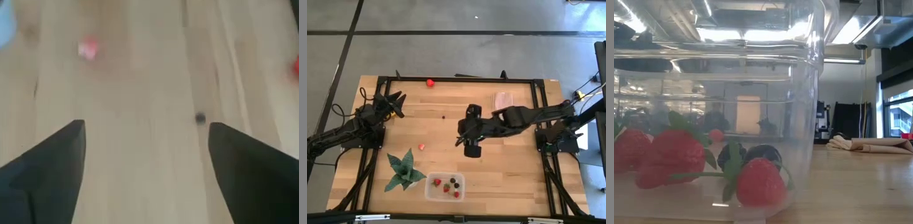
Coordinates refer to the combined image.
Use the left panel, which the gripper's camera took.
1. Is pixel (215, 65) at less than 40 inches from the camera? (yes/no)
Yes.
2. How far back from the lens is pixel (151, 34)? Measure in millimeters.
470 millimeters.
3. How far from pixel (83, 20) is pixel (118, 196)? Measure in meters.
0.272 meters.
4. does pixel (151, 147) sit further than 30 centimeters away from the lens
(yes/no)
Yes.
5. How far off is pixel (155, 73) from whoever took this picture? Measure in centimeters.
45.1 centimeters.
